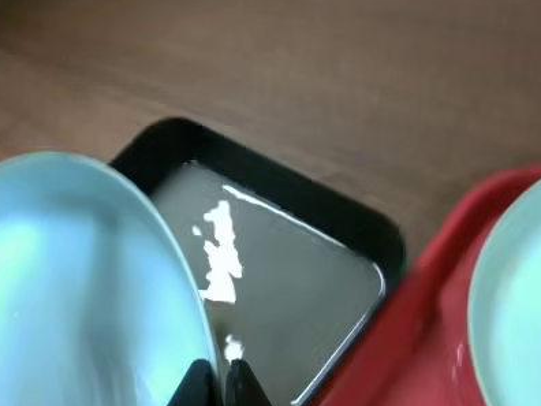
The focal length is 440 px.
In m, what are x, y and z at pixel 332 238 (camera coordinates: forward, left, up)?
(0.258, -0.035, -0.020)

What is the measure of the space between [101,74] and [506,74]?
12.91 inches

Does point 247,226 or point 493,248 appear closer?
point 493,248

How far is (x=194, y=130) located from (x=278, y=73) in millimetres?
99

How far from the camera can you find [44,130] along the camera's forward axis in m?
0.379

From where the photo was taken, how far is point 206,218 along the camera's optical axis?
28.4 centimetres

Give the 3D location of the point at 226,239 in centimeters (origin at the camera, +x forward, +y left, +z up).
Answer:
(27.2, 2.8, -2.3)

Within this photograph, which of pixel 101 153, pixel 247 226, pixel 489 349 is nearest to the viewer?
pixel 489 349

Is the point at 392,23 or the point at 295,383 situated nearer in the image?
the point at 295,383

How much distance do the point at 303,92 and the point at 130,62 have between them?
0.178 m

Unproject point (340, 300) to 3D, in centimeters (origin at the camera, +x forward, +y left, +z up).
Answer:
(23.7, -3.6, -5.1)

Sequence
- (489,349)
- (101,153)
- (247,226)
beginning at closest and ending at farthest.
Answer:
(489,349)
(247,226)
(101,153)

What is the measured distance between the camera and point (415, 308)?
22.3 cm

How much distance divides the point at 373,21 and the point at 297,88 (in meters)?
0.087

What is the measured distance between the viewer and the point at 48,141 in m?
0.368

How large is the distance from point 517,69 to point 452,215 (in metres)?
0.131

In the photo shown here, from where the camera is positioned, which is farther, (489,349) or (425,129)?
(425,129)

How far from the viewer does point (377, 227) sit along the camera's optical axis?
8.90 inches

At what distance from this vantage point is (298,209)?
26.7 centimetres

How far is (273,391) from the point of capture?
217 mm

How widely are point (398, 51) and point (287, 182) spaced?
0.498 feet

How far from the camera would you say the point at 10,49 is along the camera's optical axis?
477 millimetres

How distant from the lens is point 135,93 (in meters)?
0.379
